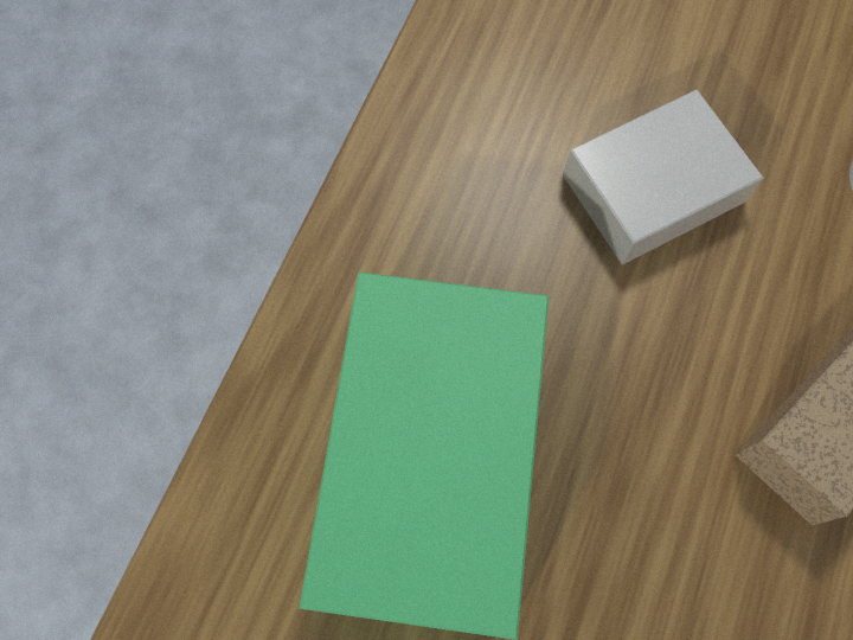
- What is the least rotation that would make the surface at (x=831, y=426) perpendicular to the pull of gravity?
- about 0 degrees
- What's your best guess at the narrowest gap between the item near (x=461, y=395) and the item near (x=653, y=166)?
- about 54 mm
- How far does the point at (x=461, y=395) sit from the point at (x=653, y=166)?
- about 145 mm
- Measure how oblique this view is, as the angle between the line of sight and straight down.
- about 20 degrees
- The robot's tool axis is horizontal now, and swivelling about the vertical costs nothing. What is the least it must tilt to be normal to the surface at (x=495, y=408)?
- about 90 degrees
